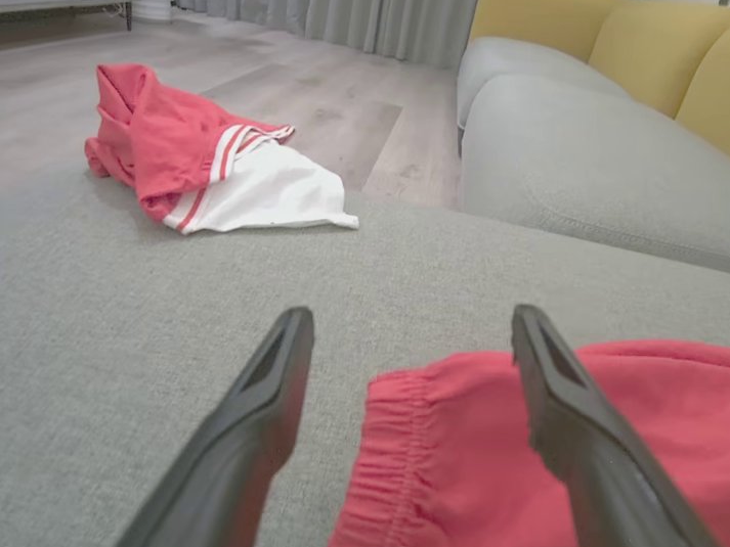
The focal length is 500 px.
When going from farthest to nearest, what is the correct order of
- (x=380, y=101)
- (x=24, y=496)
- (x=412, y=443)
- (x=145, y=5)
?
(x=145, y=5) → (x=380, y=101) → (x=24, y=496) → (x=412, y=443)

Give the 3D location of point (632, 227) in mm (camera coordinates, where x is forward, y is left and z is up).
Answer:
(594, -332, 58)

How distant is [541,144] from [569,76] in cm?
98.8

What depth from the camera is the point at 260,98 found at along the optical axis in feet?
6.661

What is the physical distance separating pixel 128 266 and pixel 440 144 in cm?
175.8

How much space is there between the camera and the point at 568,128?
878 mm

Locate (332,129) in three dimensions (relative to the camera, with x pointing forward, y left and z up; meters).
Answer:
(1.850, 0.114, 0.525)

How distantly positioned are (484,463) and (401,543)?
34mm

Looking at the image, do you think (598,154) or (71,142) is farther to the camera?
(71,142)

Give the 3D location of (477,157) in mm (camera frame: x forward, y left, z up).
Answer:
(1050, -241, 246)

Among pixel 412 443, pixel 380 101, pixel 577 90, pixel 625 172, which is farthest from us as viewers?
pixel 380 101

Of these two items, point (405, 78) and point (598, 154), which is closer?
point (598, 154)

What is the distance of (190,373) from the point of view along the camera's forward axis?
231 mm

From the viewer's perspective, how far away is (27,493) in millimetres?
179

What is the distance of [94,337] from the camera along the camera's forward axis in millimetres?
243

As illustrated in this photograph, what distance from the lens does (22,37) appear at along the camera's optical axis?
2.182m

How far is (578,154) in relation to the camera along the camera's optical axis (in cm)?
75.1

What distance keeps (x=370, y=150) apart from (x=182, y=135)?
55.32 inches

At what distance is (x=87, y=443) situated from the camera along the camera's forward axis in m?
0.198

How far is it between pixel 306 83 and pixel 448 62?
5.033 ft

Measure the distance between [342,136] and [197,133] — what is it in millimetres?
1467

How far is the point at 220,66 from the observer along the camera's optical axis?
2342 millimetres

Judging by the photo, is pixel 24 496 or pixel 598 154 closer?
pixel 24 496
